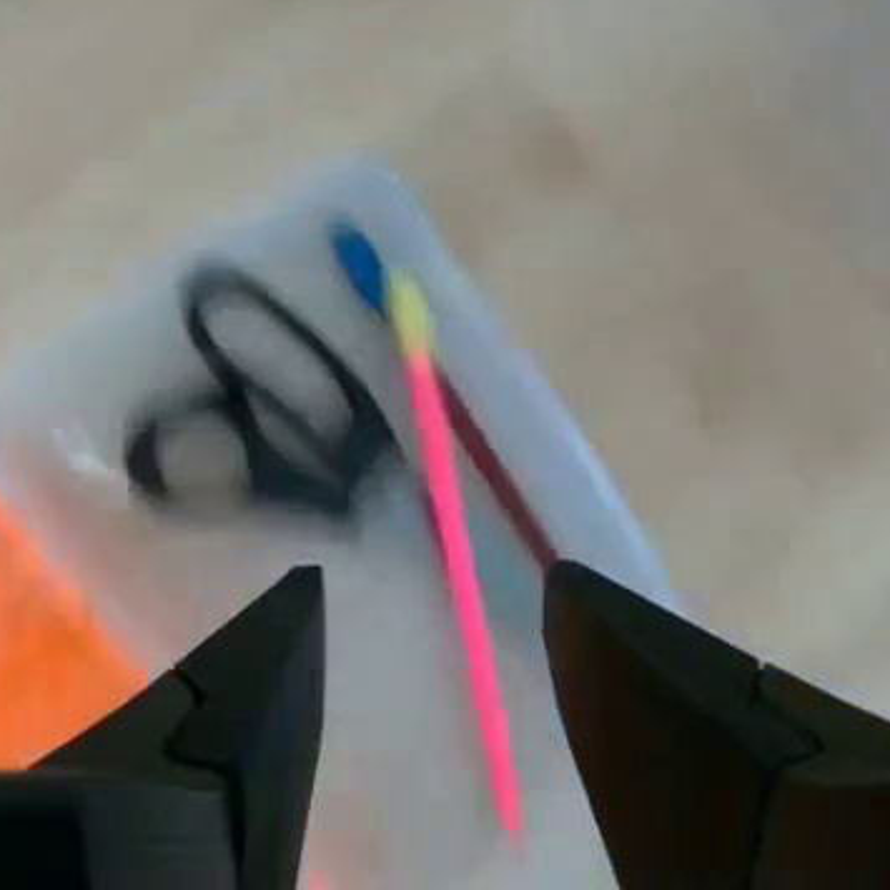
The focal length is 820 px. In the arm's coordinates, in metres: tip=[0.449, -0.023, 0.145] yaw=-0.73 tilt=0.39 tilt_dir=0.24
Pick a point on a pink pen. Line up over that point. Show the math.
Pink pen: at (450, 550)
Spot straight below the gripper: (289, 498)
Error right in the picture ~ 0.049 m
Error up in the picture ~ -0.016 m
Picture right, in the arm's axes = (cos(yaw), sin(yaw)) = (cos(-0.73), sin(-0.73)) = (0.745, -0.667)
Picture up, in the arm's axes = (-sin(yaw), cos(yaw)) = (0.667, 0.745)
Move = error right * picture right + error up * picture up = 0.049 * (0.745, -0.667) + (-0.016) * (0.667, 0.745) = (0.026, -0.045) m
Goal = tip + move = (0.449, -0.023) + (0.026, -0.045) = (0.475, -0.068) m
Distance to move = sqrt(0.026**2 + (-0.045)**2) = 0.052 m
Already lined up (within 0.02 m)? 0.052 >= 0.02, so no
